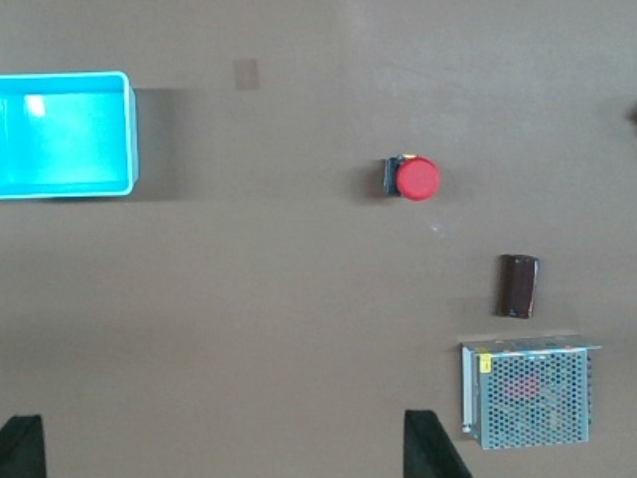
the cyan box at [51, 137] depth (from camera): 575 millimeters
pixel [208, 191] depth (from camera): 603 millimeters
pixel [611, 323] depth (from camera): 675 millimeters
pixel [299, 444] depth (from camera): 653 millimeters
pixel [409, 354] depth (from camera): 654 millimeters
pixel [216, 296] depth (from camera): 619 millimeters
